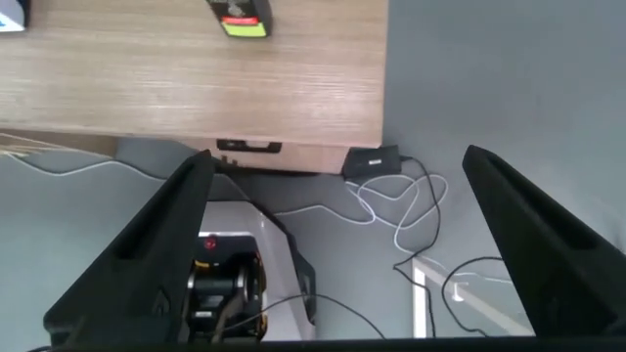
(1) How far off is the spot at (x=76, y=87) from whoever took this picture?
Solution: 439 millimeters.
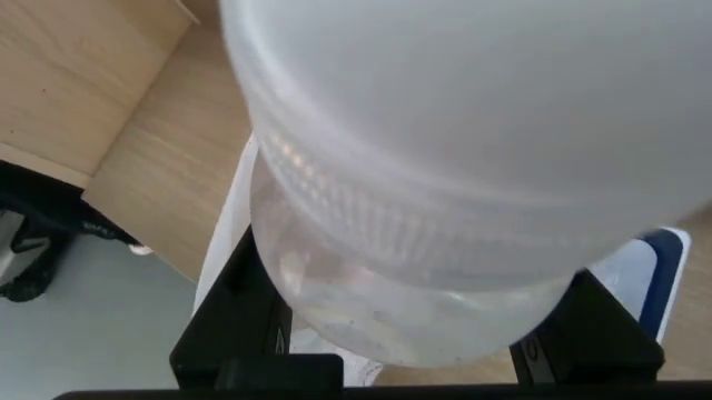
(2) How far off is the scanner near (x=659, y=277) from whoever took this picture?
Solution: 232 millimeters.
